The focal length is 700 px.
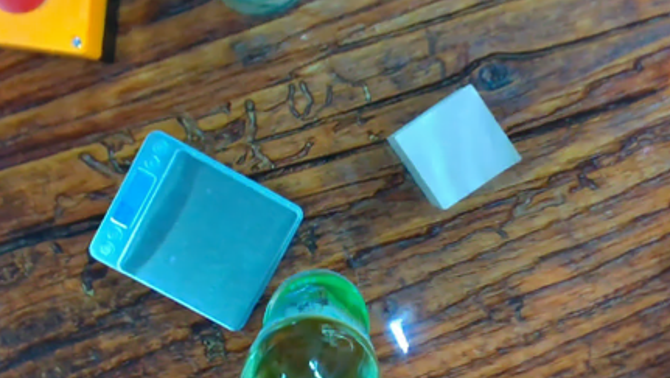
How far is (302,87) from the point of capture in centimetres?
51.1

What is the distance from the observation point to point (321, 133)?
51.3 centimetres

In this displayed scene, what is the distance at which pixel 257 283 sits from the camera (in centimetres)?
50.7

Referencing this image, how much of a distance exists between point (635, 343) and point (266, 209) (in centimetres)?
28.9

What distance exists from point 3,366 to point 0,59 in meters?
0.227

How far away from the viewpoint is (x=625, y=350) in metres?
0.524

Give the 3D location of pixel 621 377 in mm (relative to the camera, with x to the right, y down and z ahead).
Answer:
(213, 140, 526)

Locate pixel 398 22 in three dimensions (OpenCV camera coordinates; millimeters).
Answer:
(45, -118, 509)

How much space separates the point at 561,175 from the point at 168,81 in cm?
29.2

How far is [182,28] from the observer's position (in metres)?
0.507

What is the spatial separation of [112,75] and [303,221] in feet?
0.570

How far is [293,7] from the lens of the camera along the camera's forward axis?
1.666 ft

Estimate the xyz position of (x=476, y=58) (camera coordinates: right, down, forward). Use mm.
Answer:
(101, -93, 511)

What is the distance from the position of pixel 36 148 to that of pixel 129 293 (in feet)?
0.412

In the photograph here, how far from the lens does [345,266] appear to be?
1.701 feet

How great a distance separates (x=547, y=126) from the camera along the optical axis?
1.687ft

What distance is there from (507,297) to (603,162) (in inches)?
4.69

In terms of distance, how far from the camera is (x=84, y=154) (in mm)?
510
